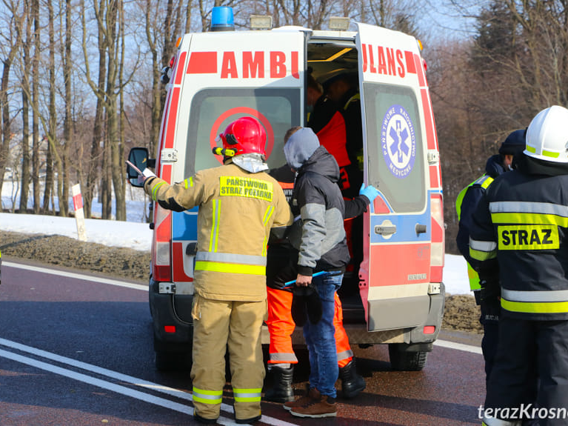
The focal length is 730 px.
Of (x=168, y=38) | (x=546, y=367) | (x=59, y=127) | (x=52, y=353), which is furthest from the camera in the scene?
(x=59, y=127)

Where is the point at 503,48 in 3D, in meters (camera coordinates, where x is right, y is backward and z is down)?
(8.36, -27.96, -6.27)

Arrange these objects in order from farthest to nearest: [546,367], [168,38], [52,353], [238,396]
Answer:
[168,38]
[52,353]
[238,396]
[546,367]

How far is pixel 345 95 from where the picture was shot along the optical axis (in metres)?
6.56

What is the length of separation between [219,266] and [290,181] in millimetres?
1086

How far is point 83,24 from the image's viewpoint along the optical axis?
29.8 m

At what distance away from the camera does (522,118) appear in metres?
25.2

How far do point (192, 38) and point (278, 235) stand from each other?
1566 millimetres

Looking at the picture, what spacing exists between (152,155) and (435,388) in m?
28.4

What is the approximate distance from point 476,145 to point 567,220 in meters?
28.5

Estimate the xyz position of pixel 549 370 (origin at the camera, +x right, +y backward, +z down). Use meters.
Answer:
(1.28, -3.54, 0.76)

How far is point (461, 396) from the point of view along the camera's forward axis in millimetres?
5342

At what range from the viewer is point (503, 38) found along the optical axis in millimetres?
28351

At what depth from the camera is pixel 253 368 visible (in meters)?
4.69

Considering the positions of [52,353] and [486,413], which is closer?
[486,413]

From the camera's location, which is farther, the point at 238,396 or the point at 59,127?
the point at 59,127

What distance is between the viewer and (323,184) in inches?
191

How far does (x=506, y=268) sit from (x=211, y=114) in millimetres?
2432

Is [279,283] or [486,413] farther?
[279,283]

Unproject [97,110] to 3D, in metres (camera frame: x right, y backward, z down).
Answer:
(-8.00, -31.45, -4.41)

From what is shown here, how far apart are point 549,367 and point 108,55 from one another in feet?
93.7

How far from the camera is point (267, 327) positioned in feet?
16.8

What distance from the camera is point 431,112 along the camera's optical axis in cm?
539
